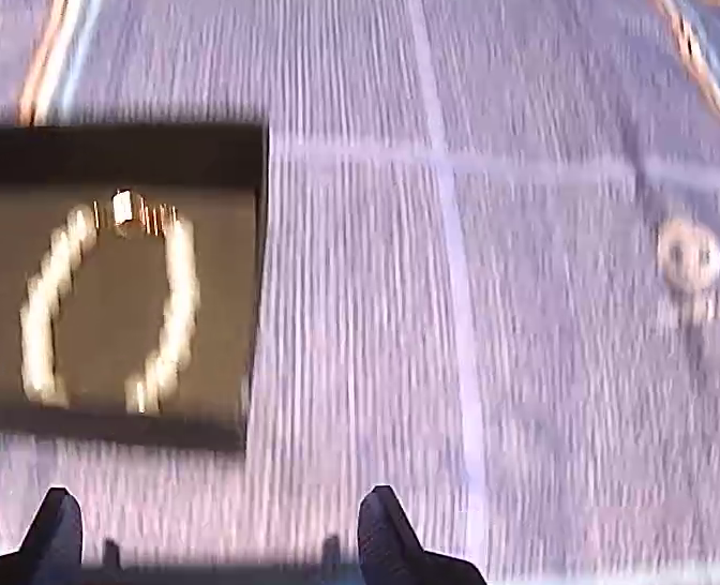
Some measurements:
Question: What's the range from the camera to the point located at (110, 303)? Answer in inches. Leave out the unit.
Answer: 7.9

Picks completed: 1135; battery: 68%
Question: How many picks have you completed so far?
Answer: 1135 picks

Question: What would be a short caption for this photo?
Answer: Beaded loop in a dark tray

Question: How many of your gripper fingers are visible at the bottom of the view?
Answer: Two

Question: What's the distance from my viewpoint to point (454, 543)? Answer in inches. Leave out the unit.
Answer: 7.0

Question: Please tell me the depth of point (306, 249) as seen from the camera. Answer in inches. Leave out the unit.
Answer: 8.7

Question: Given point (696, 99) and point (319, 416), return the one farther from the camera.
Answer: point (696, 99)

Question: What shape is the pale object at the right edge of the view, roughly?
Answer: Round

